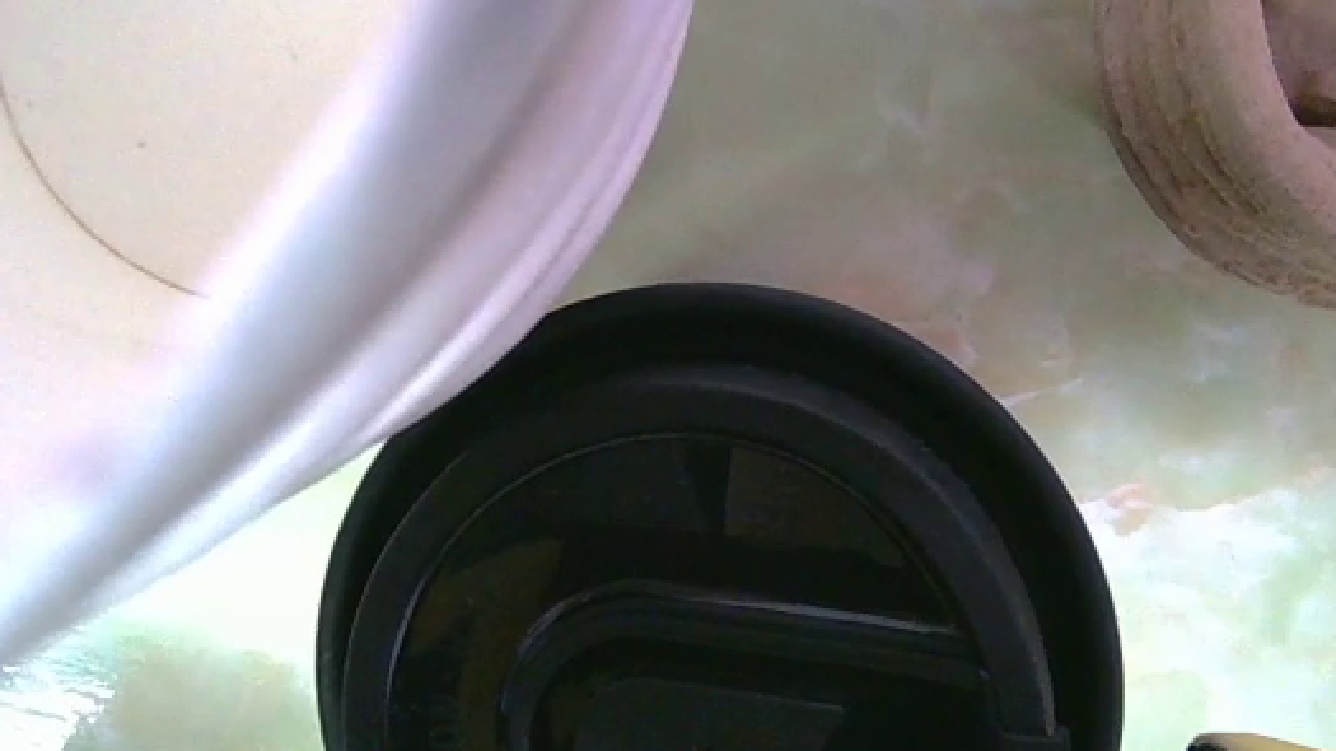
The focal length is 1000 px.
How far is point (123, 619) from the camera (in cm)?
17.1
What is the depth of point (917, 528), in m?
0.108
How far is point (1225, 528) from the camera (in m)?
0.193
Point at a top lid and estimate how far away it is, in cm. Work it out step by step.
Position in the image: (721, 655)
Endpoints: (316, 649), (1118, 649)
Apparent size = 1118 - 316 = 802 px
Physical size ≈ 9.7 cm
Distance from the camera = focal length × physical size / apparent size = 1000 × 9.7 / 802 = 12.1 cm
